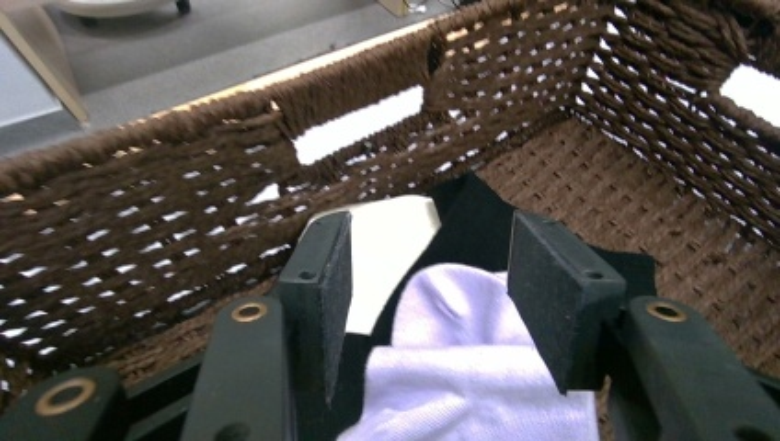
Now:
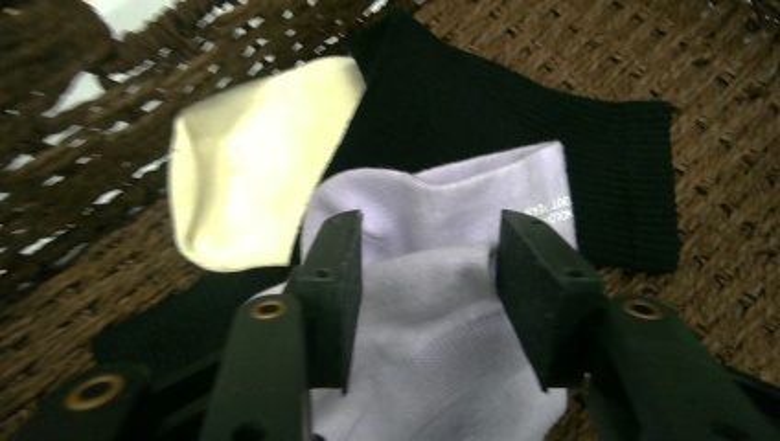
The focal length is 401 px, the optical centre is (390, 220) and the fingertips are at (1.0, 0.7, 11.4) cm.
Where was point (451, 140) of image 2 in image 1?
[502, 257]
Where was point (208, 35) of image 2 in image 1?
[347, 171]
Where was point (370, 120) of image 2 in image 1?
[446, 237]
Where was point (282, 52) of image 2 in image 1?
[381, 188]
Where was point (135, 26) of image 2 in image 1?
[311, 161]
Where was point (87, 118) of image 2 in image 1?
[265, 210]
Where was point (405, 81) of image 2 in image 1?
[472, 215]
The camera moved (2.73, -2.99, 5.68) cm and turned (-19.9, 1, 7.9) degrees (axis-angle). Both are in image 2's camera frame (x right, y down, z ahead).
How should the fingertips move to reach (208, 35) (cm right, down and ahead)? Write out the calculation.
Same point in image 1: (347, 171)
Lens distortion: small
Without the rotation = (347, 171) rotated by (19.9, -1, -7.9) degrees = (317, 25)
Parallax in x = 317 - 208 = 109 px
Pixels from centre = 317 - 390 = -73 px
Depth = (focal length · move right - pixels from centre · move ahead) / parallax = (401 · 2.73 - (-73) · 5.68) / 109 = (1094.73 - (-414.64)) / 109 = 1509.37 / 109 = 13.8 cm
Right of the camera = (x - centre x) · depth / focal length = (208 - 390) · 13.8 / 401 = -6.3 cm
Down from the camera = (y - centre y) · depth / focal length = (35 - 220) · 13.8 / 401 = -6.4 cm
Offset = (right, down, depth) - fingertips = (-6.3, -6.4, 13.8) - (1.0, 0.7, 11.4) = (-7.3, -7.1, 2.4) cm
Between the fingers? no
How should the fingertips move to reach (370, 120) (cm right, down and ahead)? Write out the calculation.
Same point in image 1: (446, 237)
Lens distortion: small
Without the rotation = (446, 237) rotated by (19.9, -1, -7.9) degrees = (433, 86)
Parallax in x = 433 - 370 = 63 px
Pixels from centre = 433 - 390 = 43 px
Depth = (focal length · move right - pixels from centre · move ahead) / parallax = (401 · 2.73 - 43 · 5.68) / 63 = (1094.73 - 244.24) / 63 = 850.49 / 63 = 13.5 cm
Right of the camera = (x - centre x) · depth / focal length = (370 - 390) · 13.5 / 401 = -0.7 cm
Down from the camera = (y - centre y) · depth / focal length = (120 - 220) · 13.5 / 401 = -3.4 cm
Offset = (right, down, depth) - fingertips = (-0.7, -3.4, 13.5) - (1.0, 0.7, 11.4) = (-1.7, -4.1, 2.1) cm
Between the fingers? no
